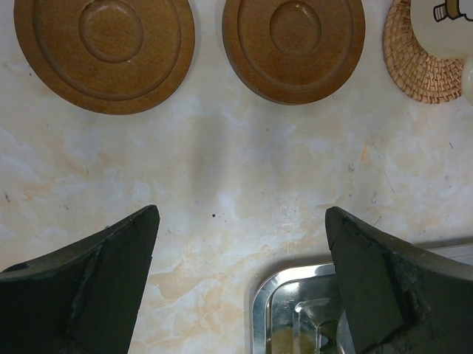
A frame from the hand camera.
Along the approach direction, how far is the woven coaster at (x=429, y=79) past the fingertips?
around 14.4 cm

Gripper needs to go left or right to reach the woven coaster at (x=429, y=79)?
right

